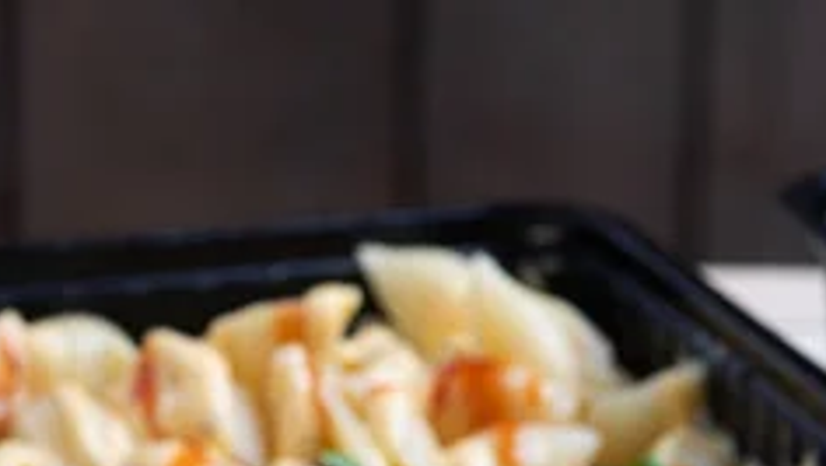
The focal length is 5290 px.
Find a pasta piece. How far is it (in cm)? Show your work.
Location: (281, 331)
Opposite edges: (222, 352), (358, 299)
Size in the image = √((358 − 222)² + (352 − 299)²) = 146 px
Physical size ≈ 2.5 cm
Distance = focal length × physical size ÷ size in the image = 5290 × 2.5 ÷ 146 = 90.6 cm
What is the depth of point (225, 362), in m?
0.906
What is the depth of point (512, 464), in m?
0.881
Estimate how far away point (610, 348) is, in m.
0.944
